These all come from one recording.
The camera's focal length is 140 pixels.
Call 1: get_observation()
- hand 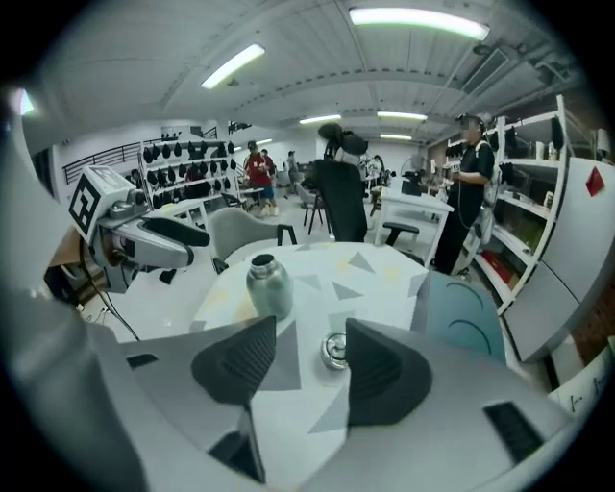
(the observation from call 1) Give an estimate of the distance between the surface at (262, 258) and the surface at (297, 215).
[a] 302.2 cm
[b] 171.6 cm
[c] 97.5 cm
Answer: a
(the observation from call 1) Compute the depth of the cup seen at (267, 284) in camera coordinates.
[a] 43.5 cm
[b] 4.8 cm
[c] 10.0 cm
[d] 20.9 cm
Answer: d
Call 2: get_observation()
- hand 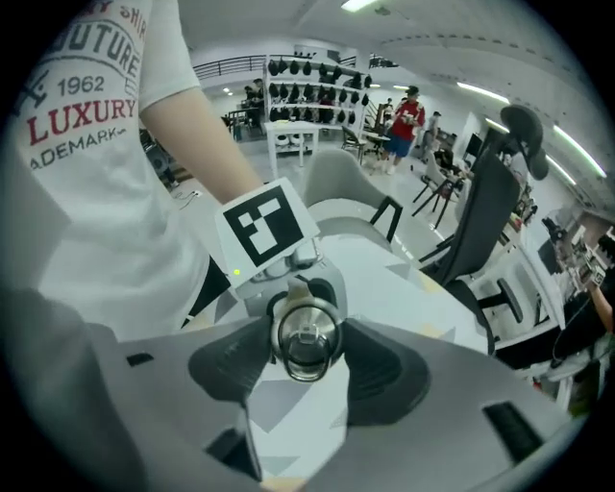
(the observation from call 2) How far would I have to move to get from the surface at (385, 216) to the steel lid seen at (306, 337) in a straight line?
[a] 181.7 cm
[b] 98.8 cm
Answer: a
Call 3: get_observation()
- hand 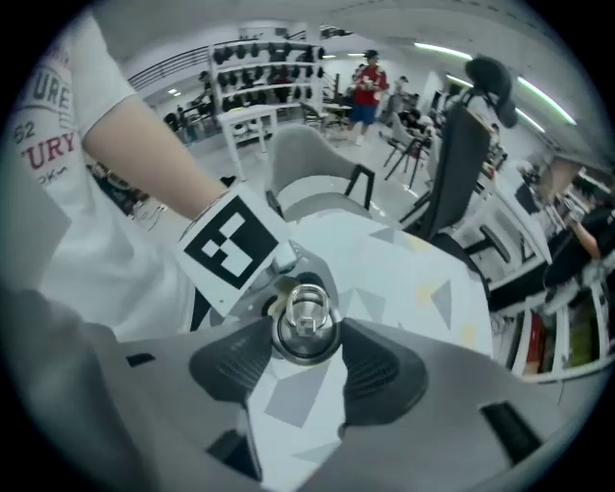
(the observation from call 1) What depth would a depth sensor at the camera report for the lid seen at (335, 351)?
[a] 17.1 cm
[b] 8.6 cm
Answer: a
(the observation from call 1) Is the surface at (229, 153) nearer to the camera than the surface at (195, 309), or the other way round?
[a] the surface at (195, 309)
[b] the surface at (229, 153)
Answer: a
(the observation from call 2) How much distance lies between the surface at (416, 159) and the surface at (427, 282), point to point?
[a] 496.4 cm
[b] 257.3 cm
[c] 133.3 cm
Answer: a
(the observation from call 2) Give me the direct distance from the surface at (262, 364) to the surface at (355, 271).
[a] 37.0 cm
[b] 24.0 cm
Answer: b
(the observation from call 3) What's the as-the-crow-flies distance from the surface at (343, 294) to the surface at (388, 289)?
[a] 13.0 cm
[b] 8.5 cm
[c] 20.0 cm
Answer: b
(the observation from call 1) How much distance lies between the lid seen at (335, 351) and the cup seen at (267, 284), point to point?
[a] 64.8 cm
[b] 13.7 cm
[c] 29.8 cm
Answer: b
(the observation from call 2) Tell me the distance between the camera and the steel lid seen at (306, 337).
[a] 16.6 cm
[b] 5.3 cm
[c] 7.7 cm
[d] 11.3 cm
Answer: c
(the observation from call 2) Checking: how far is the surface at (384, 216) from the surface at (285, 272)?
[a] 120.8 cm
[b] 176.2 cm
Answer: b
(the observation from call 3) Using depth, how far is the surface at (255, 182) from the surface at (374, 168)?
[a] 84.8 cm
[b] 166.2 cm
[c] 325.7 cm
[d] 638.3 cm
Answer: b
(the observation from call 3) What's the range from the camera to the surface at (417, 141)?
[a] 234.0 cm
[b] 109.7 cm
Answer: b
